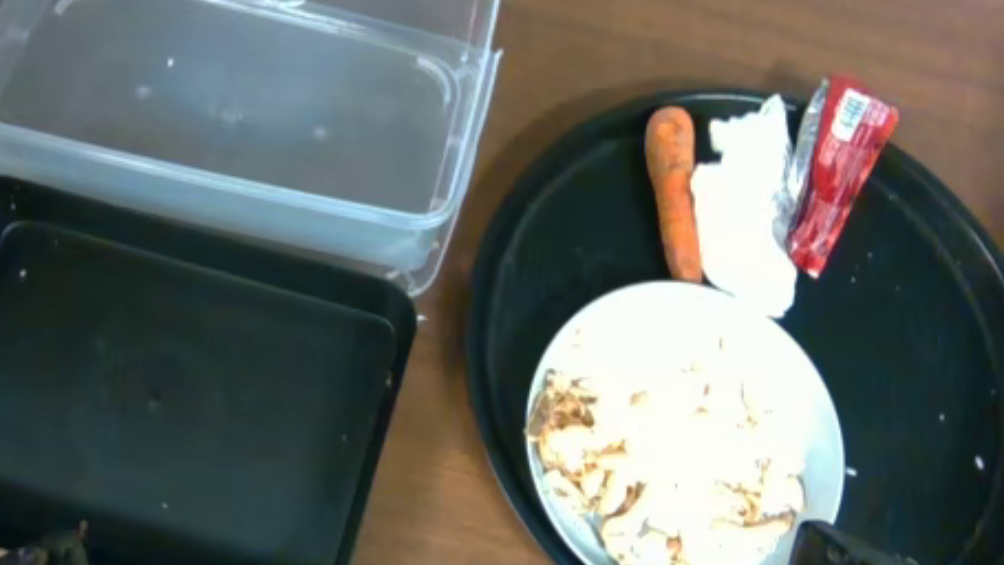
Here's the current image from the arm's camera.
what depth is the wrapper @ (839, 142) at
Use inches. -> 18.7 in
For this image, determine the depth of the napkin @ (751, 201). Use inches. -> 18.3 in
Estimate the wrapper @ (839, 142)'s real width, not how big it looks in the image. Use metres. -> 0.048 m
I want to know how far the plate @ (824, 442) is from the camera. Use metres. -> 0.419 m
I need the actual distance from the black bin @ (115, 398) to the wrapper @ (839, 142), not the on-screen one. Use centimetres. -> 48.4 cm
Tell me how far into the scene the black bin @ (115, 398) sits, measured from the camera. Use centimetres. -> 40.9 cm
